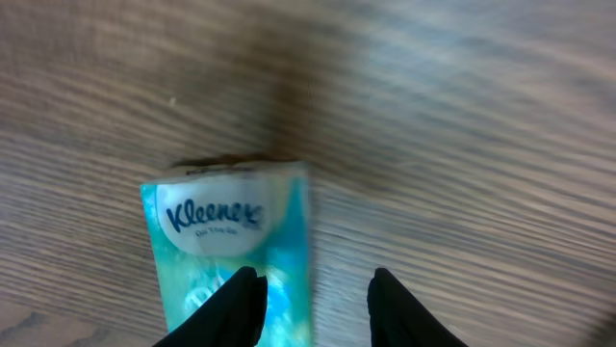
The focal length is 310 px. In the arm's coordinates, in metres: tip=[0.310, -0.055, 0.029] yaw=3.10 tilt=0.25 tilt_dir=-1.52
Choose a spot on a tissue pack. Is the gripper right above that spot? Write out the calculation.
Tissue pack: at (226, 242)
Going straight down, the gripper lands at: (307, 259)
Offset right in the picture ≈ -0.026 m
Offset up in the picture ≈ 0.010 m
Picture right, in the arm's axes = (cos(yaw), sin(yaw)) = (cos(3.10), sin(3.10)) = (-0.999, 0.042)
Picture up, in the arm's axes = (-sin(yaw), cos(yaw)) = (-0.042, -0.999)
Move = offset right × picture right + offset up × picture up = -0.026 × (-0.999, 0.042) + 0.010 × (-0.042, -0.999) = (0.026, -0.011) m
Target = tip + move = (0.310, -0.055) + (0.026, -0.011) = (0.336, -0.066) m
Length of the move = √(0.026² + (-0.011)²) = 0.028 m
Lined up (within 0.02 m)? 0.028 ≥ 0.02, so no
